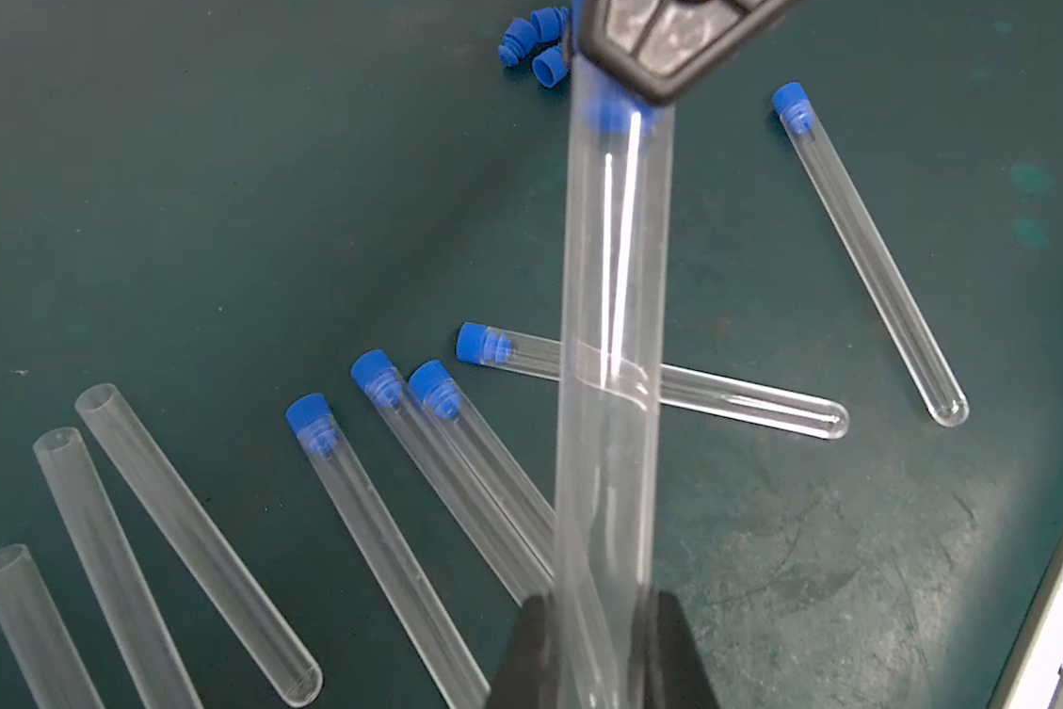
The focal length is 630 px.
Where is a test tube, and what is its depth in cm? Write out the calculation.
Location: (877, 268)
Opposite edges: (781, 87), (957, 424)
Size in the image = √((957 - 781)² + (424 - 87)²) = 380 px
True size ≈ 15.8 cm
Depth = focal length · true size / size in the image = 630 · 15.8 / 380 = 26.2 cm
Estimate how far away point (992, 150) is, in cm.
29.6
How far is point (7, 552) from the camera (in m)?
0.24
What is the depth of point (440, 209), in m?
0.29
